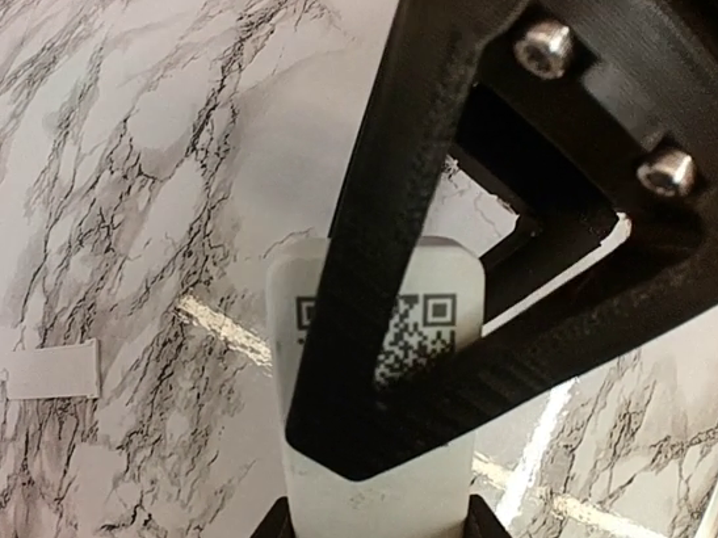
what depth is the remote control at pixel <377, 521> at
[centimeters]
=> 7.3
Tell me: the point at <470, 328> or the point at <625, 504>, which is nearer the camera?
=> point at <470, 328>
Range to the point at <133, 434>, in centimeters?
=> 16.4
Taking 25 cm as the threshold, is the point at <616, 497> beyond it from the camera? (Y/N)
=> N
